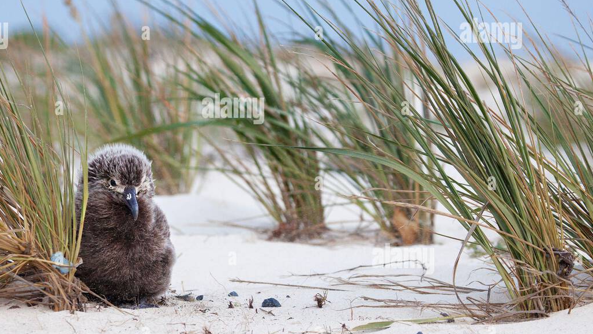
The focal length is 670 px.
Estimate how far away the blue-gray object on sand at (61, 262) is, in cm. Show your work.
Endpoints: (54, 252), (67, 273)
Actual span ~ 11.6 cm
Span in pixels = sqrt((67 - 54)**2 + (273 - 252)**2) = 25 px
Depth = focal length * actual span / span in pixels = 670 * 11.6 / 25 = 310.9 cm
